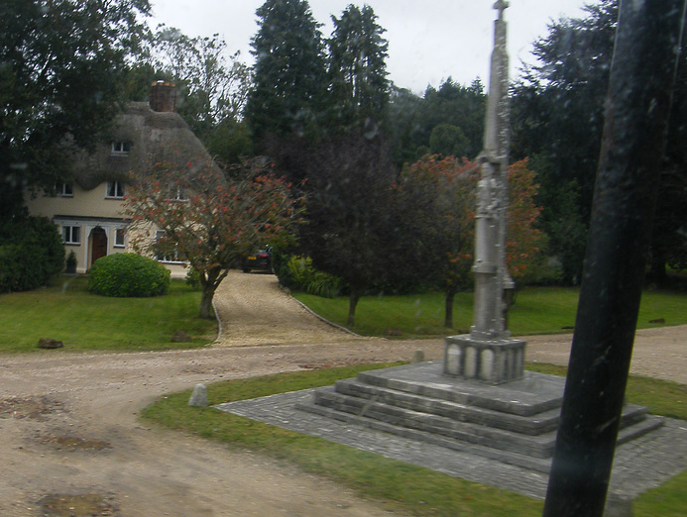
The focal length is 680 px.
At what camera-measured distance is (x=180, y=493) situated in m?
6.47

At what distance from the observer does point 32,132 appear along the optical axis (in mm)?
28991

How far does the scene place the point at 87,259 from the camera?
36.6 metres

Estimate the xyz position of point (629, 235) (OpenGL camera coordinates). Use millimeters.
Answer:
(1770, 145, -4195)

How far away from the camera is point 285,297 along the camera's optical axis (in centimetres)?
2908

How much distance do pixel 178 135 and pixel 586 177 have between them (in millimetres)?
21593

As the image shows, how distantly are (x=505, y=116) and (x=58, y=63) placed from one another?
2378cm

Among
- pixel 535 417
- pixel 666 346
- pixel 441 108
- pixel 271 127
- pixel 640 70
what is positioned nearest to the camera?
pixel 640 70

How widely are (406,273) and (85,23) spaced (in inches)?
705

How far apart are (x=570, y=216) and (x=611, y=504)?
95.0 feet

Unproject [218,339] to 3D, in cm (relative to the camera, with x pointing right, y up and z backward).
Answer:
(-366, -236, -1975)

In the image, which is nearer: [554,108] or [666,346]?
[666,346]

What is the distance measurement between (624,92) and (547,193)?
30.6 meters

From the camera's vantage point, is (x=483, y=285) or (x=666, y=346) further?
(x=666, y=346)

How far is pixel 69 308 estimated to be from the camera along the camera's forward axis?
24918 mm

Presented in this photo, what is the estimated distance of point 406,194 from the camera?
2101 centimetres

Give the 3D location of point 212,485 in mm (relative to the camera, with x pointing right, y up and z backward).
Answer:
(-1305, -2266, -6755)

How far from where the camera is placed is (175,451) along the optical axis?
804 centimetres

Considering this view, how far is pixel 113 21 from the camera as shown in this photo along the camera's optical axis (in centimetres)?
2904

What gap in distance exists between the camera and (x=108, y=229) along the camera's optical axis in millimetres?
36145

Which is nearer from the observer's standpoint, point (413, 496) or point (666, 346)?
point (413, 496)

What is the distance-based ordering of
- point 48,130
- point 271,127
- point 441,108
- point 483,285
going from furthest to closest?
point 441,108, point 271,127, point 48,130, point 483,285

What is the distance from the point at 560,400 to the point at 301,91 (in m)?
33.4
